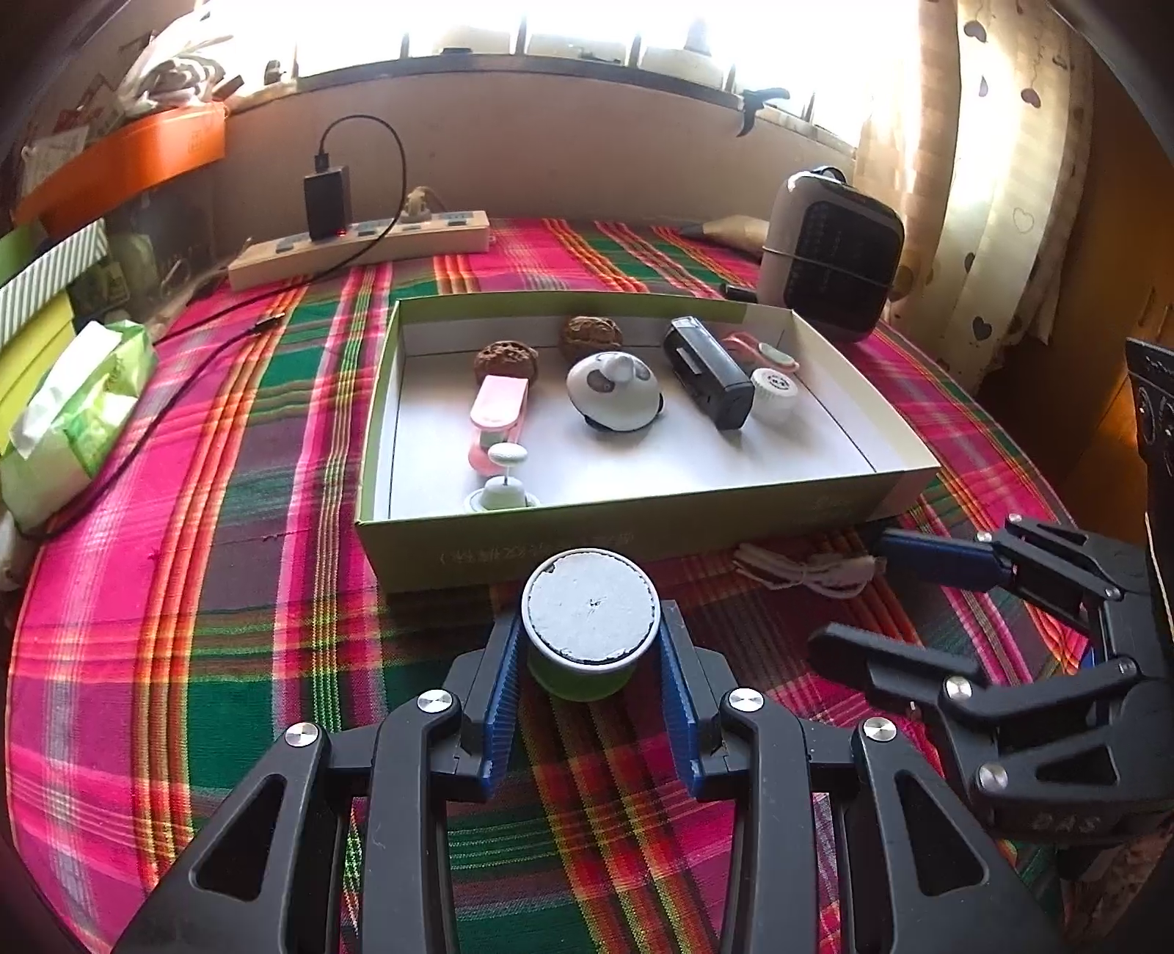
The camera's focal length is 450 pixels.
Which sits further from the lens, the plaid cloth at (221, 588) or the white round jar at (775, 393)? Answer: white round jar
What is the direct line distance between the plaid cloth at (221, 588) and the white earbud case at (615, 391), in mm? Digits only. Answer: 181
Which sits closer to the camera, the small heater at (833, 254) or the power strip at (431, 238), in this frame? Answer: small heater
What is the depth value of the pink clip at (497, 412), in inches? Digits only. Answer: 6.3
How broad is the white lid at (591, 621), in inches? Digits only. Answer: 1.3
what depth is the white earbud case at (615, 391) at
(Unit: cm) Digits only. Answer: 19.4
